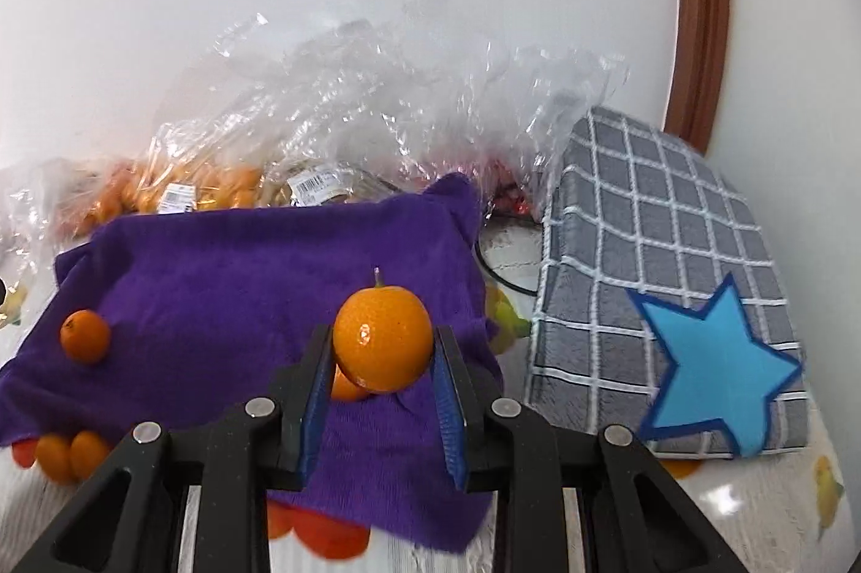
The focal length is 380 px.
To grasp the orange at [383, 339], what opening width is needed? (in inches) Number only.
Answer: 1.1
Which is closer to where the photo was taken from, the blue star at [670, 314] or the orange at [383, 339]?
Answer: orange
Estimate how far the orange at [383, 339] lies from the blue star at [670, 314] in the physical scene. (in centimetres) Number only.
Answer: 22.4
